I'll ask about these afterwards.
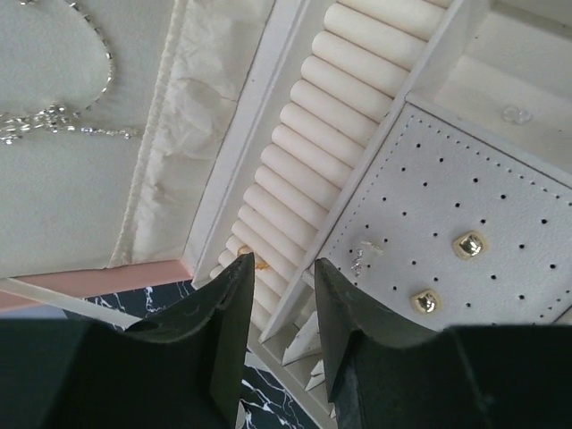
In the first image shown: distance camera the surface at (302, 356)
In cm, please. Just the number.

22.1

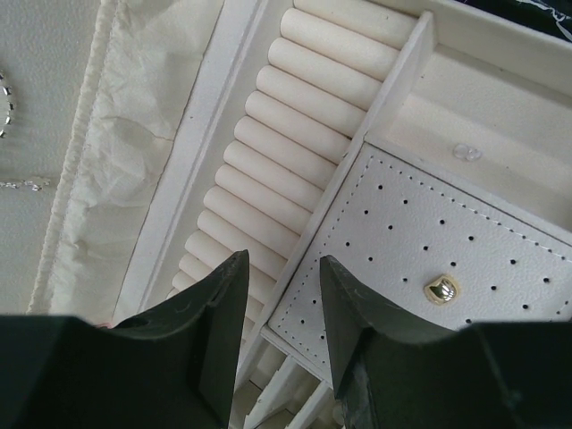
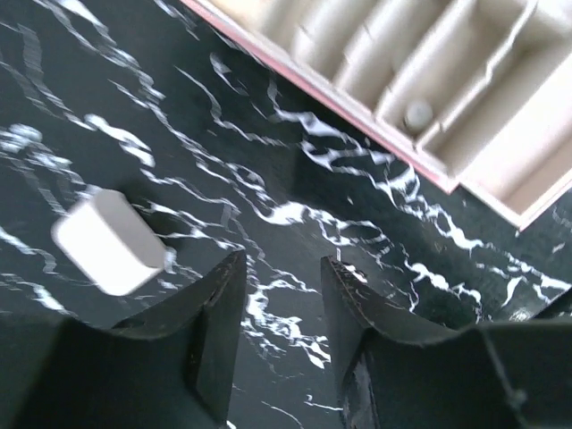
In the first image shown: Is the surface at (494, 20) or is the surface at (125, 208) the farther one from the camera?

surface at (125, 208)

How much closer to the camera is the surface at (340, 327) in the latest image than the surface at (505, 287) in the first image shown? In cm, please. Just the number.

3.0

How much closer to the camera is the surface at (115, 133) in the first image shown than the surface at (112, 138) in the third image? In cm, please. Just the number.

7.4

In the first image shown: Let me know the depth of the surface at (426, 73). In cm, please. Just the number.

15.1

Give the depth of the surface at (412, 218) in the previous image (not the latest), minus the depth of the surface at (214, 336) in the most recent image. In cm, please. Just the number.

5.0

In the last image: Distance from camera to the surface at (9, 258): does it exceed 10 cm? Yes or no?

Yes.

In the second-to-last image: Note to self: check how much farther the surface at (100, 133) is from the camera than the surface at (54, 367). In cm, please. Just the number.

11.4

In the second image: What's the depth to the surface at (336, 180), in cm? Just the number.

15.0

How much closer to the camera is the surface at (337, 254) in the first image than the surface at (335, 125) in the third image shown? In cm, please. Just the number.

3.2

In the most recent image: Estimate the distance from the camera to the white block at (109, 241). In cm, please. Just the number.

23.6

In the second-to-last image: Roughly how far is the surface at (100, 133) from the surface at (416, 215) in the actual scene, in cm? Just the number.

13.6

